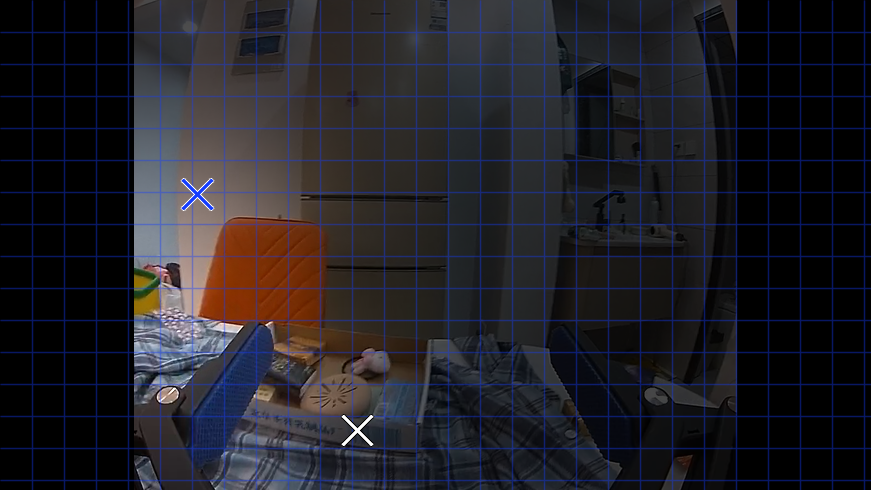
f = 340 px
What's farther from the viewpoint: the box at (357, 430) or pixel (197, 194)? Pixel (197, 194).
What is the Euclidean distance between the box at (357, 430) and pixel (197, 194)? Approx. 1.76 m.
